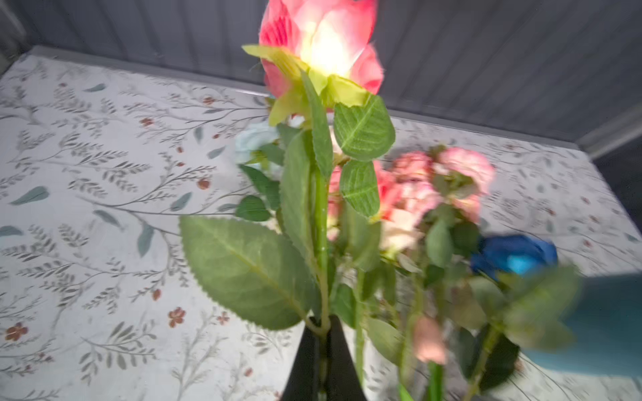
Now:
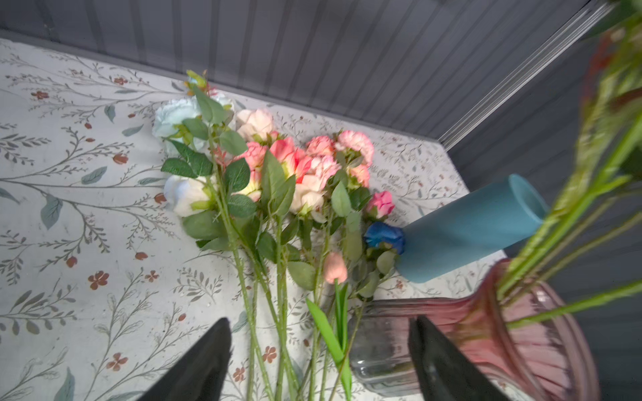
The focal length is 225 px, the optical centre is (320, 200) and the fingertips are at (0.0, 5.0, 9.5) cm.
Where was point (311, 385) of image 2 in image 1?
out of view
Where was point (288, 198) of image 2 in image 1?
[373, 248]
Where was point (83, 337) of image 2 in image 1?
[159, 380]
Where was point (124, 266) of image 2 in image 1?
[199, 303]
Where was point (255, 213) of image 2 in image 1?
[332, 254]
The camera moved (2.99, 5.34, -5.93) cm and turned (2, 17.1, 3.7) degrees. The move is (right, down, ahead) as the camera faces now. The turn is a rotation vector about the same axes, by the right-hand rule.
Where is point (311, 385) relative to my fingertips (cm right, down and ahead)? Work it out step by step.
In image 1: out of view, so can't triangulate
Depth by eye ≈ 26.0 cm
Right of the camera ≈ -1.1 cm
Down from the camera ≈ 20.1 cm
From the fingertips = (right, down, depth) - fingertips = (-1.1, 20.1, 26.0) - (0.0, 5.0, 9.5) = (-1.1, 15.1, 16.5) cm
Between the fingers? no
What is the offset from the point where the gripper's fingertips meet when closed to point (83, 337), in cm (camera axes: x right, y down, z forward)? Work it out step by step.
In image 1: (159, 380)
Lens distortion: small
Corrected for the turn = (159, 380) rotated by (-2, -17.1, -3.7) degrees = (34, 474)
Disparity in y = 474 - 337 = 137 px
Pixels from centre = 474 - 200 = 274 px
Depth = (focal length · move down - pixels from centre · move ahead) / disparity = (225 · 5.34 - 274 · (-5.93)) / 137 = (1201.5 - (-1624.82)) / 137 = 2826.32 / 137 = 20.6 cm
Right of the camera ≈ -21.9 cm
Down from the camera ≈ 11.8 cm
From the fingertips = (right, down, depth) - fingertips = (-21.9, 11.8, 20.6) - (0.0, 5.0, 9.5) = (-21.9, 6.8, 11.1) cm
Between the fingers? no
